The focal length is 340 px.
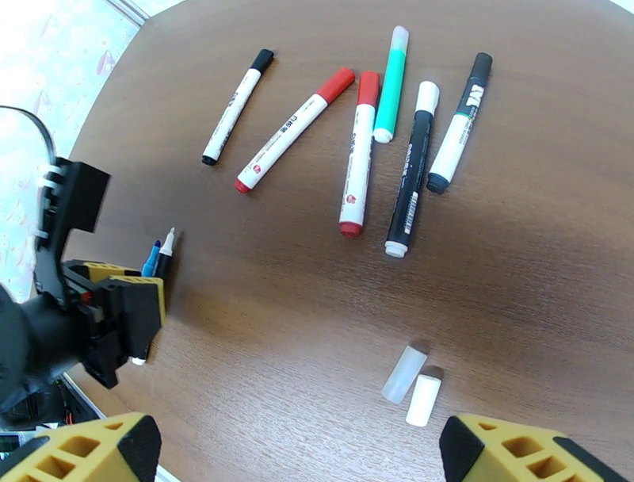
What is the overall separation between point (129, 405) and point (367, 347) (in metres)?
0.265

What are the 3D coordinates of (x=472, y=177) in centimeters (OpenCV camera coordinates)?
(11.7, -6.3, 21.1)

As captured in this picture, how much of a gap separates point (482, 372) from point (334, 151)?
19.9 centimetres

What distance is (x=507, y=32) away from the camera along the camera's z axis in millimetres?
211

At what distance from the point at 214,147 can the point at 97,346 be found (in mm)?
206

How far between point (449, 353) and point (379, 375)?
0.163ft

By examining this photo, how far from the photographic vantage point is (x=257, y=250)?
269 mm

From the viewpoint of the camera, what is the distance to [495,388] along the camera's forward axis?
18.1 cm

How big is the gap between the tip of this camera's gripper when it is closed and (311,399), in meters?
0.146

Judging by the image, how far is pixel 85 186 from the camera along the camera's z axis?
0.170 meters

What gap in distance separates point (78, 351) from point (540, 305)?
1.013 ft

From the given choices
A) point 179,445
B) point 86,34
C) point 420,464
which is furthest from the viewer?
point 86,34

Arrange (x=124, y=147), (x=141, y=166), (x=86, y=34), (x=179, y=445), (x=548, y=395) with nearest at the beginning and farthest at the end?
(x=548, y=395)
(x=179, y=445)
(x=141, y=166)
(x=124, y=147)
(x=86, y=34)

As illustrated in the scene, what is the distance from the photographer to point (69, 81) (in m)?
0.469

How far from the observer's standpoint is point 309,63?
289 millimetres

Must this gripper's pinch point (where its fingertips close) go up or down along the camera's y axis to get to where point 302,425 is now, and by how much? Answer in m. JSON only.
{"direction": "down", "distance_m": 0.068}

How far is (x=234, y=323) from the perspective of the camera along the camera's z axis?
10.40 inches

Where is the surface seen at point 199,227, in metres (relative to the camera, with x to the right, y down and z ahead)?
(-0.101, -0.036, 0.299)

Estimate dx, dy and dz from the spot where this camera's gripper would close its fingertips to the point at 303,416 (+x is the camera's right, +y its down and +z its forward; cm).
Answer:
(-0.6, 6.1, 13.8)

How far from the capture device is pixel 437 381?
18.8 centimetres

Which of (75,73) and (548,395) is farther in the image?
(75,73)

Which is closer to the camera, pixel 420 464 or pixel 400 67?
pixel 420 464

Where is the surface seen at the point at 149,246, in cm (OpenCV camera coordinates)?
(-16.8, -2.1, 32.4)

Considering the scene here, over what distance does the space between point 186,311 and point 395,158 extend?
219 mm

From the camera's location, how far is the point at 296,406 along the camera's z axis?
231 millimetres

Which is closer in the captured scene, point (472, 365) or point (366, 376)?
point (472, 365)

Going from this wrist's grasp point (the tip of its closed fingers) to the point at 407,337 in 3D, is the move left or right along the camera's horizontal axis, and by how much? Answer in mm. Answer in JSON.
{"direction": "right", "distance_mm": 63}
